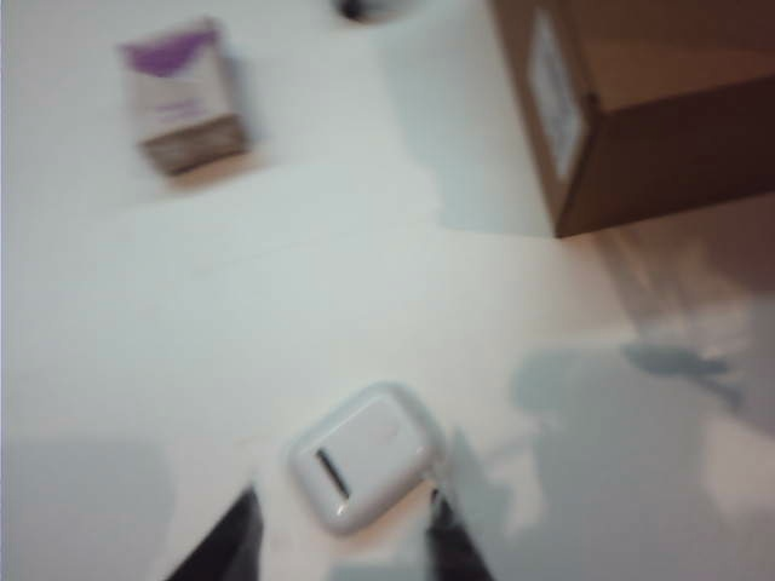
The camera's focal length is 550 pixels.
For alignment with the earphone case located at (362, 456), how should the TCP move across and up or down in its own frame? Move the gripper 0.2 in to the left and 3.4 in down.
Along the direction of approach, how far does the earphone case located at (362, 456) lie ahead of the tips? Still 3.8 in.
